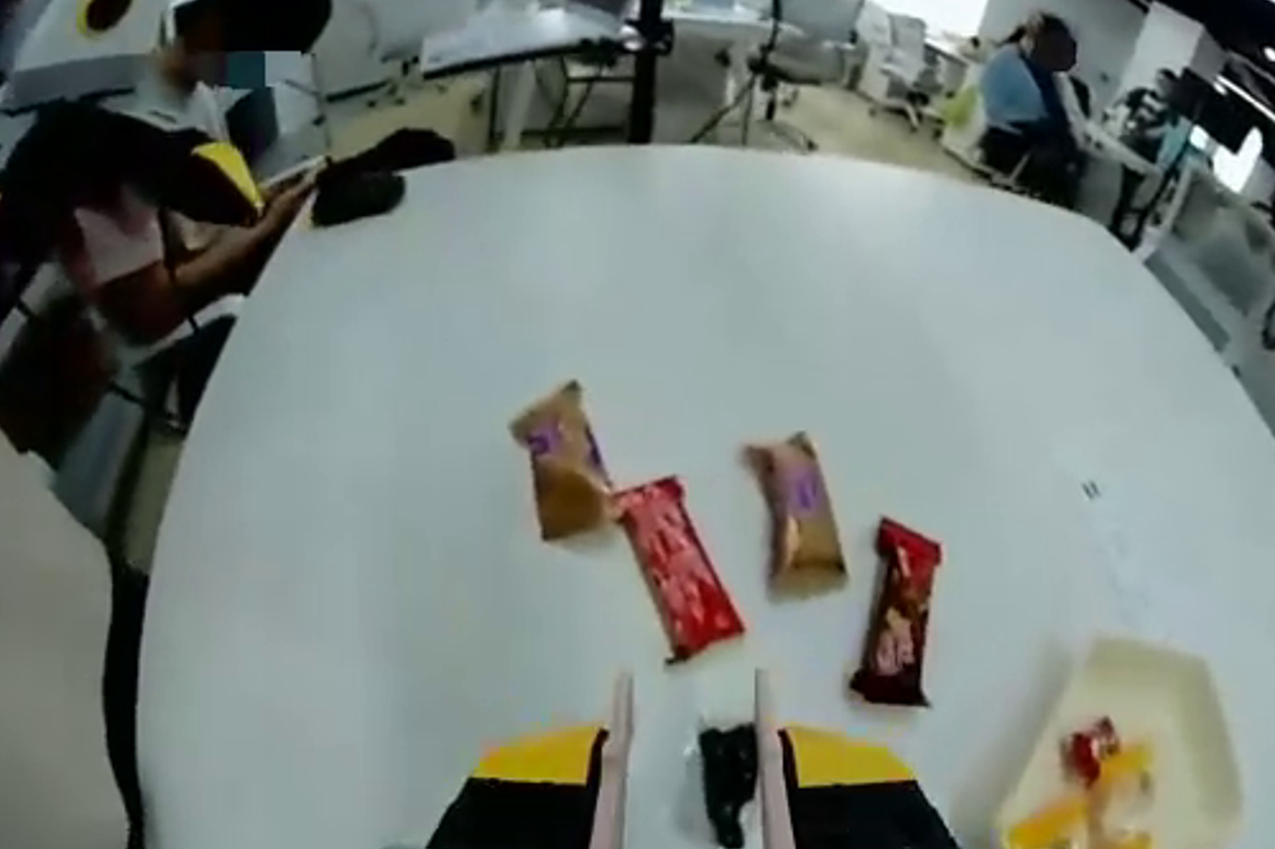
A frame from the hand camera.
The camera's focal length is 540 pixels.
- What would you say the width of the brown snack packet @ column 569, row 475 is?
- 3.0 centimeters
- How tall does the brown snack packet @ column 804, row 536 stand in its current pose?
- 2.0 centimeters
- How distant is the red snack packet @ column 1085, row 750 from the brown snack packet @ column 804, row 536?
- 18.2 centimeters
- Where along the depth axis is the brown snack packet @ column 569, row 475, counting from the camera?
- 22.9 centimeters
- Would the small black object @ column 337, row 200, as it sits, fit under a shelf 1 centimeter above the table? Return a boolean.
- false
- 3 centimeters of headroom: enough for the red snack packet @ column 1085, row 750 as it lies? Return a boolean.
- true
